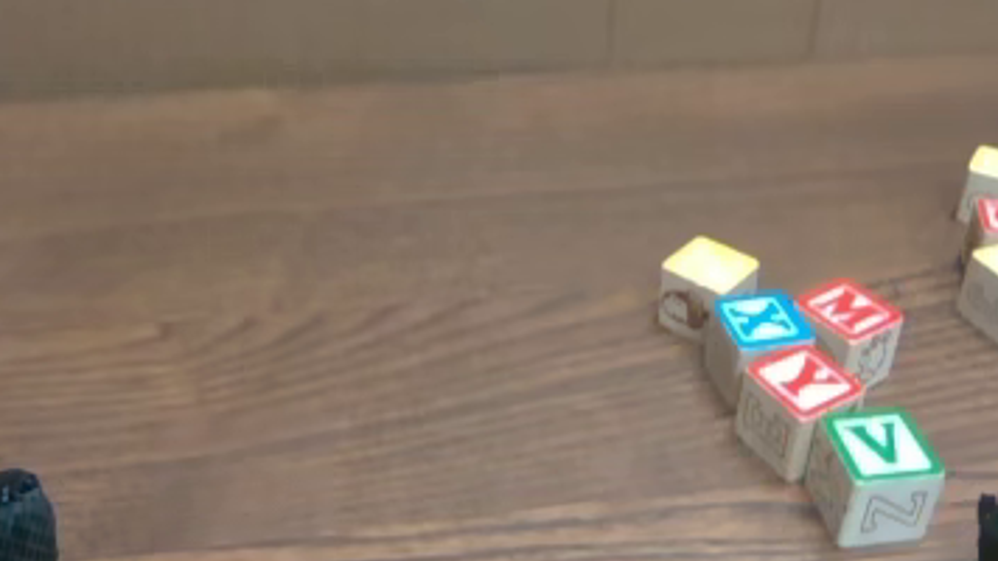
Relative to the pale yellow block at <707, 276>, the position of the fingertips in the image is lower.
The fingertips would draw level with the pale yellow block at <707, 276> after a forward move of 10in.
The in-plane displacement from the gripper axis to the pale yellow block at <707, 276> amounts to 3in to the right and 5in down.
